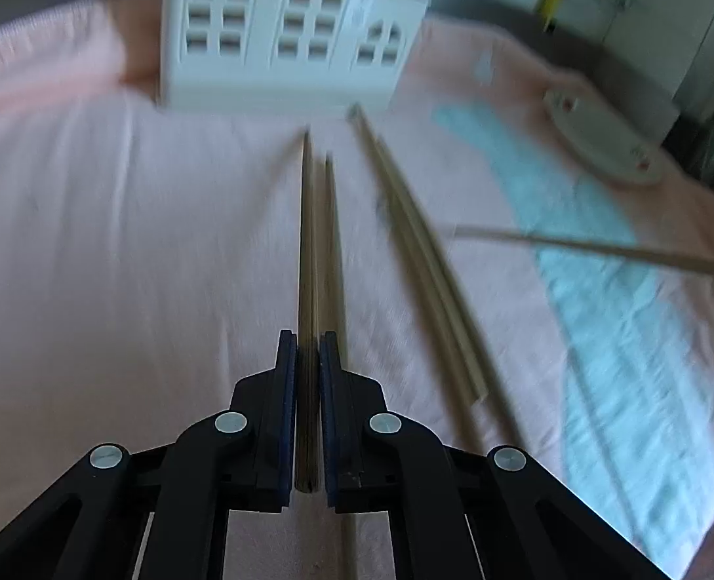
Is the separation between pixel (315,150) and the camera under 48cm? yep
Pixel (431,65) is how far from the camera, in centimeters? about 37.4cm
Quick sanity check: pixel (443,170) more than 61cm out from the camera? nope
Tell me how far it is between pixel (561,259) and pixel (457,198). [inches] about 3.6in
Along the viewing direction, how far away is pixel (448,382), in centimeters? about 18.1cm
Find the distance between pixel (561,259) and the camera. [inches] about 10.6in
